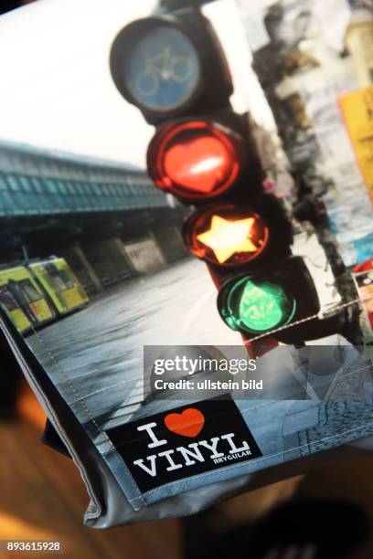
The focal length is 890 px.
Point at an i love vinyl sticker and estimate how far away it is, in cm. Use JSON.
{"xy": [184, 442], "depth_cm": 47.2}
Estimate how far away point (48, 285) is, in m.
0.44
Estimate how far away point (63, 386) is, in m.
0.46
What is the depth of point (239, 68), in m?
0.40
